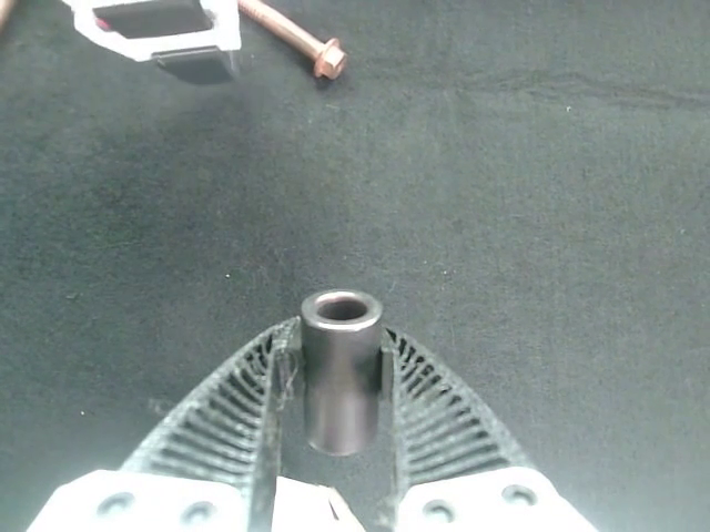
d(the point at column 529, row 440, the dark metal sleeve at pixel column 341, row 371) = 17cm
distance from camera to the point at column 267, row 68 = 26cm
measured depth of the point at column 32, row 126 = 24cm
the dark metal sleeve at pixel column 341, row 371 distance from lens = 12cm
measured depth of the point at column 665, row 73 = 29cm
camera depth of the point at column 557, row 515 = 8cm
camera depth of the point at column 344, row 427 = 13cm
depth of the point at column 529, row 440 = 25cm
